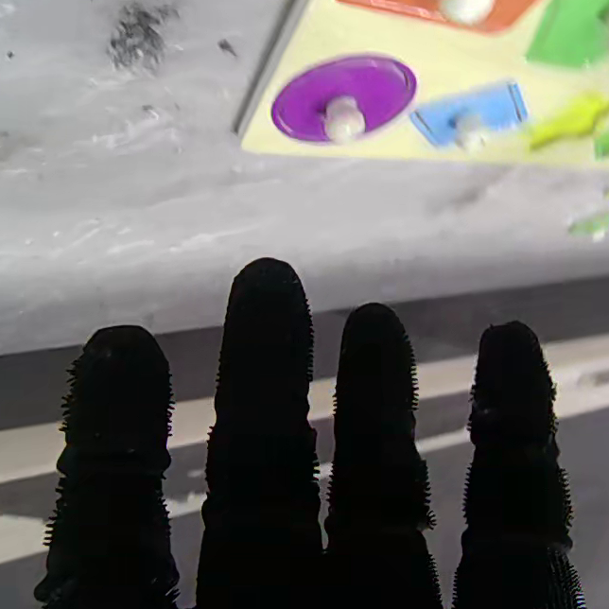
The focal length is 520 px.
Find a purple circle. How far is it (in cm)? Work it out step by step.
Position in the image: (370, 78)
Edge pixels: (272, 116), (415, 80)
Span in pixels = √((415 − 272)² + (116 − 80)²) = 147 px
True span ≈ 5.0 cm
Depth = focal length × true span / span in pixels = 520 × 5.0 / 147 = 17.7 cm
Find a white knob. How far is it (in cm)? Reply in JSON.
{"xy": [345, 128], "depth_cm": 17.3}
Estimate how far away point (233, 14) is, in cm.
13.2
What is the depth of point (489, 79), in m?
0.19
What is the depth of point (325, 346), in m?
0.55
